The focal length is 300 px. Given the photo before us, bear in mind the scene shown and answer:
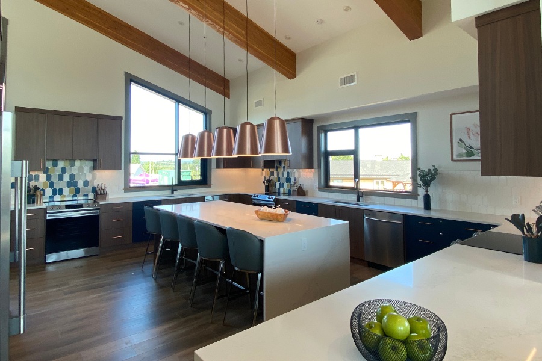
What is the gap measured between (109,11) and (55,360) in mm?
5414

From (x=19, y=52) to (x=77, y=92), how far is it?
0.90 metres

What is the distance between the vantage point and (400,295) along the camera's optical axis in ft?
4.42

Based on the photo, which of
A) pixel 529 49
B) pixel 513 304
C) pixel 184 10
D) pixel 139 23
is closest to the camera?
pixel 513 304

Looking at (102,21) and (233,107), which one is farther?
(233,107)

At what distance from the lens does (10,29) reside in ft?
15.3

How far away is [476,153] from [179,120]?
5418 millimetres

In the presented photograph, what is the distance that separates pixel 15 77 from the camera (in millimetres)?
4660

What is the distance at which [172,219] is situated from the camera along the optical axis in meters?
3.58

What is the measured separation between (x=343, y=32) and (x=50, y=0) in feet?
15.7

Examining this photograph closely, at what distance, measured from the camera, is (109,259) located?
15.6 ft

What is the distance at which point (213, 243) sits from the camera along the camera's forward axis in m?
2.93

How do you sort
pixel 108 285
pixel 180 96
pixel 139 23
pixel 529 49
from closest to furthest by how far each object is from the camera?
pixel 529 49 < pixel 108 285 < pixel 139 23 < pixel 180 96

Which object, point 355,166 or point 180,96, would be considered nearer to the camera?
point 355,166

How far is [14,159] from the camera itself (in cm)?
443

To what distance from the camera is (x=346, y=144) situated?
214 inches

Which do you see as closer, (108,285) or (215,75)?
(108,285)

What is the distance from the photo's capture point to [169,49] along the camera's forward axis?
6.23m

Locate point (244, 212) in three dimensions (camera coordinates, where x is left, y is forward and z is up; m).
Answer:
(0.33, 3.86, -0.40)

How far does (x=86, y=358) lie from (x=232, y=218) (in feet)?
5.71

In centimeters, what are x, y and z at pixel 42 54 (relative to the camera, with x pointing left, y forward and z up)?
(370, 493, 204)

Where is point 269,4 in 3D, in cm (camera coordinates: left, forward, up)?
(2, 445, 257)

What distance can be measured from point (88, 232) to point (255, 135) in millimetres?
3401
